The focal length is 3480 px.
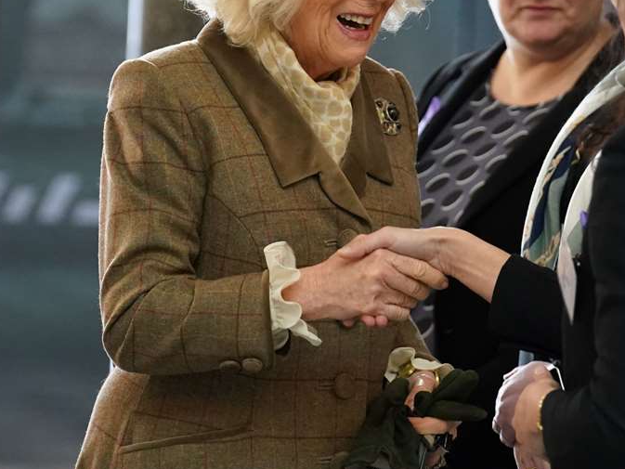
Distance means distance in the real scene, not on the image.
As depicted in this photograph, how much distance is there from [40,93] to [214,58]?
7.08m

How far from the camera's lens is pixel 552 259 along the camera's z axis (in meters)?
4.75

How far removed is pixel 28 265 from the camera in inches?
474

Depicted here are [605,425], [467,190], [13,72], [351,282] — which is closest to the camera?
[605,425]

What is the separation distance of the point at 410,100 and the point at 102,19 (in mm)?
6771

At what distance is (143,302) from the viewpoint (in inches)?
181

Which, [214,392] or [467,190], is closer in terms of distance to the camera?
[214,392]

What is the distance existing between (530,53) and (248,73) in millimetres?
1487

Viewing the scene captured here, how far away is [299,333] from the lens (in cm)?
462

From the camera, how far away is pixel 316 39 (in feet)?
16.7

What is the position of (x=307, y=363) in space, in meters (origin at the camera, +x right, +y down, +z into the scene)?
(-0.01, 0.18, 4.92)

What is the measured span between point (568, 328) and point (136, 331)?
0.65 meters

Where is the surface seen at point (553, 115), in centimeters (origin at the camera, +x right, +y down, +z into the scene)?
(42, -21, 609)

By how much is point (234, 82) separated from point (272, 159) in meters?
0.14

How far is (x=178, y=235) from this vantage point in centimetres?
472

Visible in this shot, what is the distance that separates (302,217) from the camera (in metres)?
4.86

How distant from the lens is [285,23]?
5.06 meters

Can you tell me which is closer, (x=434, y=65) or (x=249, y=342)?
(x=249, y=342)

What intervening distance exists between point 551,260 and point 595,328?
789mm

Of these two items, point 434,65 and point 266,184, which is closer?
point 266,184

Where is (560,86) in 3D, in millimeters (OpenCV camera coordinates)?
(445, -265, 6259)

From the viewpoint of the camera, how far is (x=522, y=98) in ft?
20.8

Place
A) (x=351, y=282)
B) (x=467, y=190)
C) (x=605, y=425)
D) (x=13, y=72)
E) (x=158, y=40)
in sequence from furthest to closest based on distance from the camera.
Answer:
(x=13, y=72), (x=158, y=40), (x=467, y=190), (x=351, y=282), (x=605, y=425)
